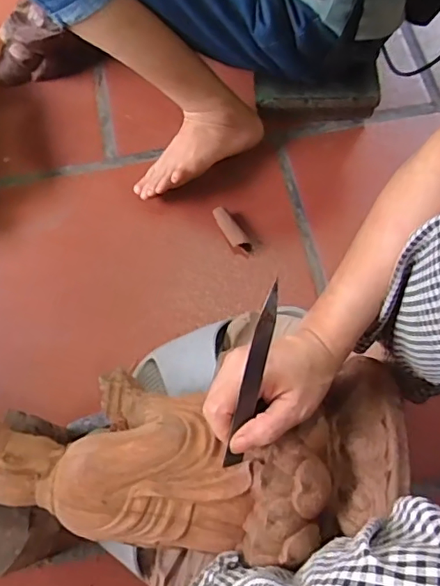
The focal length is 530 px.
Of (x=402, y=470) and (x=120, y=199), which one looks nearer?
(x=402, y=470)

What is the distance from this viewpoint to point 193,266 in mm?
730

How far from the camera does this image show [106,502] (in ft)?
1.450

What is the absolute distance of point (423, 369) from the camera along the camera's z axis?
0.474 m

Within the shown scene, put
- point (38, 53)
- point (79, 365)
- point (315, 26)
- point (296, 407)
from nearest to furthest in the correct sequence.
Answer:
1. point (296, 407)
2. point (315, 26)
3. point (79, 365)
4. point (38, 53)

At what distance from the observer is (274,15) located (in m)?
0.610

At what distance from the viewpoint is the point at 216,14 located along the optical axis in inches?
24.07

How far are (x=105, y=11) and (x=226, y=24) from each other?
143 mm

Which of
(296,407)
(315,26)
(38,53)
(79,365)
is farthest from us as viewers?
(38,53)

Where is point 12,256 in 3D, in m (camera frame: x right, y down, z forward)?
(-0.281, -0.049, 0.706)

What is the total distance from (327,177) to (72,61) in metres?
0.435

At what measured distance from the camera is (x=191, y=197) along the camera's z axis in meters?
0.775

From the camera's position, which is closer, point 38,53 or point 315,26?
point 315,26

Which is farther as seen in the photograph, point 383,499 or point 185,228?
point 185,228

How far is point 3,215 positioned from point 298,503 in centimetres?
56.7

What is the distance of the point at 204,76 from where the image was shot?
703mm

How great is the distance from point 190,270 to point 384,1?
1.340ft

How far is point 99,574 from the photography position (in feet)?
2.012

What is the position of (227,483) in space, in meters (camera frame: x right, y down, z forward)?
(0.005, 0.155, 0.443)

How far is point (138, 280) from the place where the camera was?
2.325 ft

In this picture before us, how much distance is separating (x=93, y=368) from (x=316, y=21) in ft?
1.675

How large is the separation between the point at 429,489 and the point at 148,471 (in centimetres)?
36.4

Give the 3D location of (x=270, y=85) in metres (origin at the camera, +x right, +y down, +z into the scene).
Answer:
(0.071, -0.295, 0.746)
